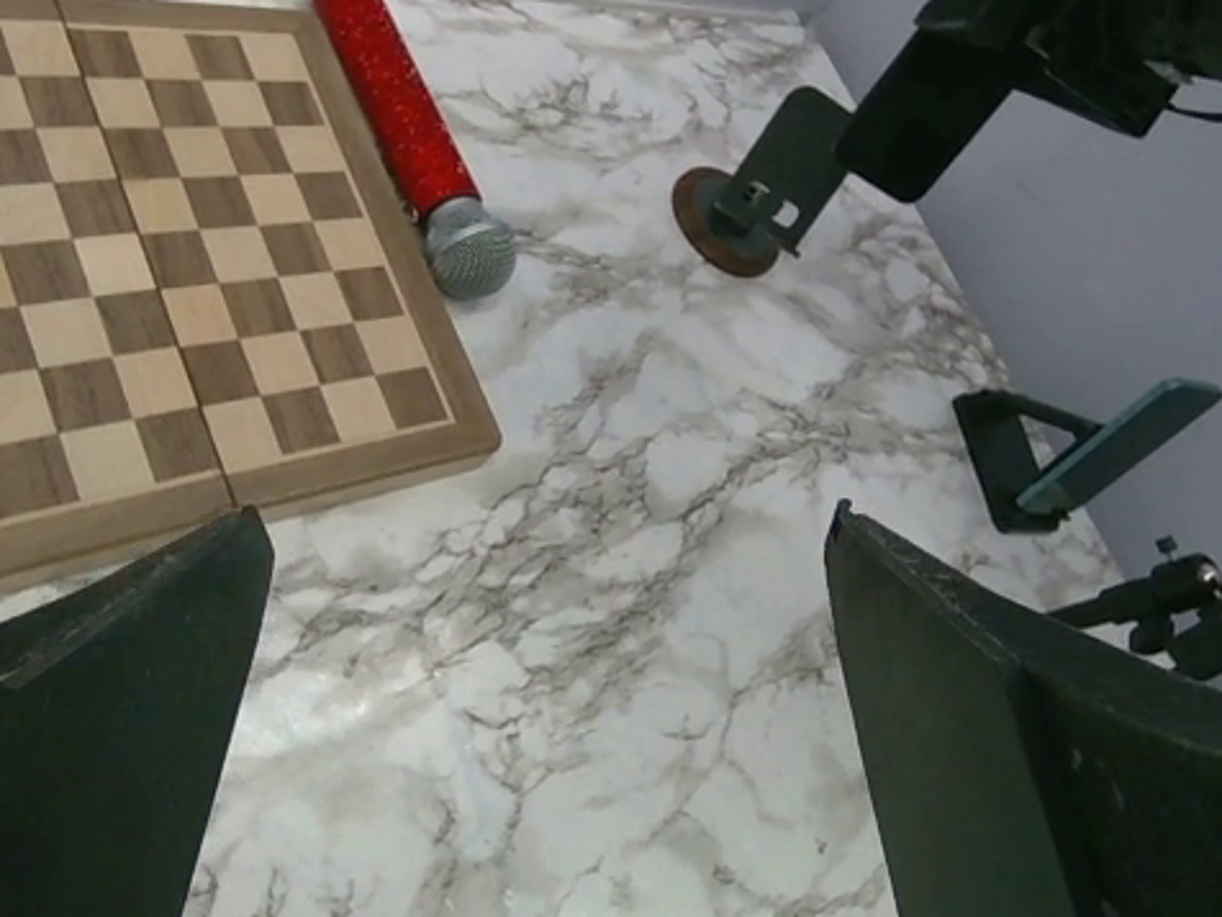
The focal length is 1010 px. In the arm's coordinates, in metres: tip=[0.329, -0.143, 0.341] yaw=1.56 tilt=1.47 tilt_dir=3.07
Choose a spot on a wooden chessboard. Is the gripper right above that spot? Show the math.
Wooden chessboard: pixel (98, 291)
Going straight down, the gripper lands at: (160, 858)
Offset right in the picture ~ -0.081 m
Offset up in the picture ~ 0.223 m
Picture right, in the arm's axes = (cos(yaw), sin(yaw)) = (cos(1.56), sin(1.56)) = (0.011, 1.000)
Picture up, in the arm's axes = (-sin(yaw), cos(yaw)) = (-1.000, 0.011)
Move = offset right * picture right + offset up * picture up = -0.081 * (0.011, 1.000) + 0.223 * (-1.000, 0.011) = (-0.224, -0.079) m
Target = tip + move = (0.329, -0.143) + (-0.224, -0.079) = (0.105, -0.222) m
Length of the move = sqrt((-0.224)**2 + (-0.079)**2) = 0.238 m
Lined up (within 0.02 m)? 0.238 >= 0.02, so no
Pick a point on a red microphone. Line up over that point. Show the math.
Red microphone: pixel (468, 240)
Going straight down, the gripper lands at: (160, 858)
Offset right in the picture ~ 0.084 m
Offset up in the picture ~ 0.310 m
Picture right, in the arm's axes = (cos(yaw), sin(yaw)) = (cos(1.56), sin(1.56)) = (0.011, 1.000)
Picture up, in the arm's axes = (-sin(yaw), cos(yaw)) = (-1.000, 0.011)
Move = offset right * picture right + offset up * picture up = 0.084 * (0.011, 1.000) + 0.310 * (-1.000, 0.011) = (-0.309, 0.087) m
Target = tip + move = (0.329, -0.143) + (-0.309, 0.087) = (0.020, -0.056) m
Length of the move = sqrt((-0.309)**2 + 0.087**2) = 0.321 m
Already lined up (within 0.02 m)? 0.321 >= 0.02, so no
